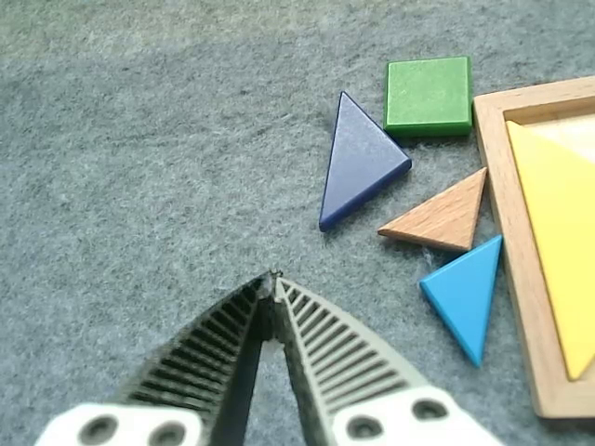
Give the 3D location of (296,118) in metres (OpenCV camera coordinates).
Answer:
(0.000, -0.050, 0.199)

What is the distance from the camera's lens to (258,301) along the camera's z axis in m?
0.119

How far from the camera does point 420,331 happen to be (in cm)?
15.4

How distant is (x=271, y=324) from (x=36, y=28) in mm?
272

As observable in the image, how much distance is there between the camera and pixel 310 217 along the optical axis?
180mm

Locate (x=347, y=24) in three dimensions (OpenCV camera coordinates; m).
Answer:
(0.025, -0.099, 0.210)

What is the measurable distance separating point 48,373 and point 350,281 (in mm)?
140

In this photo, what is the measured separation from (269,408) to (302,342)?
0.075 metres

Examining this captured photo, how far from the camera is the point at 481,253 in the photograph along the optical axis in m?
0.149

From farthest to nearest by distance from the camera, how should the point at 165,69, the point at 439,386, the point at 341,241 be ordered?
1. the point at 165,69
2. the point at 341,241
3. the point at 439,386

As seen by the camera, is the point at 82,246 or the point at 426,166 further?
the point at 82,246

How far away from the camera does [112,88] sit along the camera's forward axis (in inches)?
9.31

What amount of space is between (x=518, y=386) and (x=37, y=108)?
0.279 metres

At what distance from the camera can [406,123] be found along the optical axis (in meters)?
0.173

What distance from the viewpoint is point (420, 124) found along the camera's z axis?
0.171 meters

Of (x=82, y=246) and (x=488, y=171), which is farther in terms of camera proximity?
(x=82, y=246)

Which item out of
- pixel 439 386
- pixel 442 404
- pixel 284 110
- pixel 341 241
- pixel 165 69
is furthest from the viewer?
pixel 165 69

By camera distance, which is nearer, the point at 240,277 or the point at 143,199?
the point at 240,277

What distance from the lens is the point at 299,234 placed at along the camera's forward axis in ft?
0.585

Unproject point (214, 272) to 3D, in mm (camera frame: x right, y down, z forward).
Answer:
(-36, 21, 183)

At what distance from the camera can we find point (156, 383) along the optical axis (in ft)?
0.276

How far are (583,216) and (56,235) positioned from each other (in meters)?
0.230

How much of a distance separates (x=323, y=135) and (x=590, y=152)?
105mm
